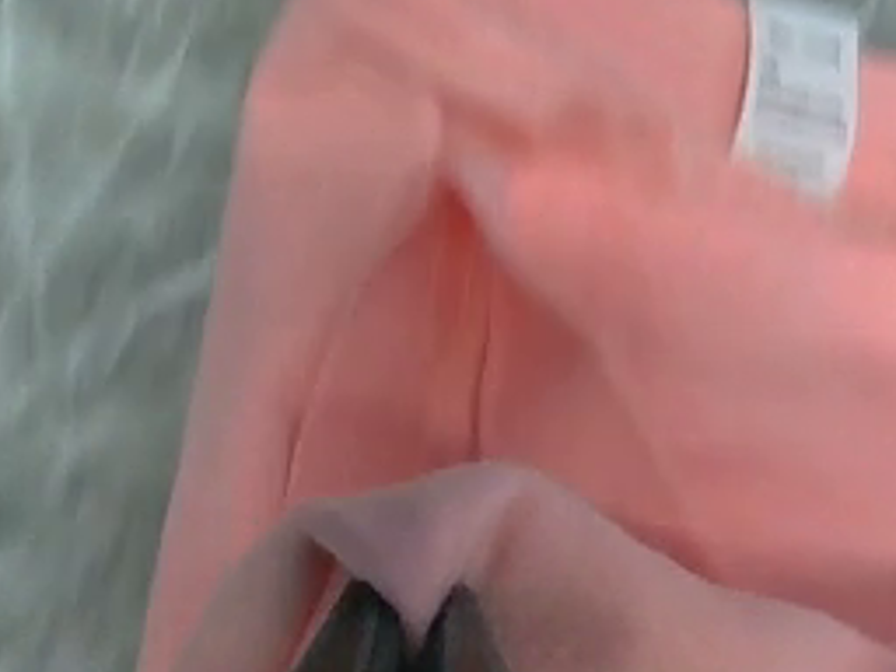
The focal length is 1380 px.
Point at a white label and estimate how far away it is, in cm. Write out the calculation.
Pixel: (799, 106)
Endpoints: (791, 184), (809, 0)
Size in pixels = √((809 - 791)² + (184 - 0)²) = 185 px
Real size ≈ 3.5 cm
Distance from the camera = focal length × real size / size in pixels = 1380 × 3.5 / 185 = 26.1 cm
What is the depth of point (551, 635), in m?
0.19
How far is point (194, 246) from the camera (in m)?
0.23
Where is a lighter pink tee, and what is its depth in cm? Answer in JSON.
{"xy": [838, 509], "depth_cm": 26.8}
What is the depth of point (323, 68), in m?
0.22
